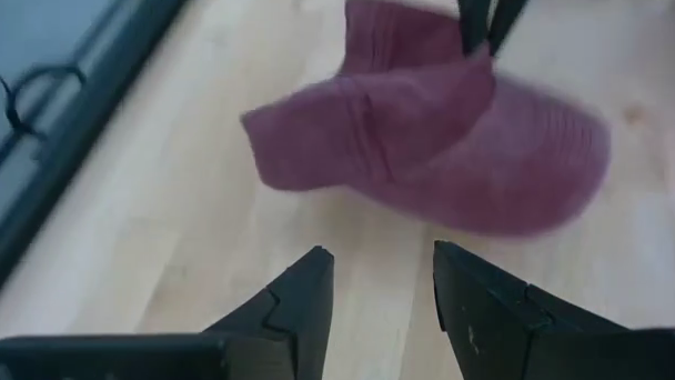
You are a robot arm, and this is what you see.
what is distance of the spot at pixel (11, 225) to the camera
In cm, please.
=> 27.3 cm
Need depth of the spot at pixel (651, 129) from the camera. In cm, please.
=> 29.4 cm
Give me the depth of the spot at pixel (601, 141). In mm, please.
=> 178 mm
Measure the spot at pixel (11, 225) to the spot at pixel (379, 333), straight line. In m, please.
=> 0.283 m
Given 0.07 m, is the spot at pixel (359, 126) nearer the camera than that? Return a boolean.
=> false
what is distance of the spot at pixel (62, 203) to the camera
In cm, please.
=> 29.3 cm
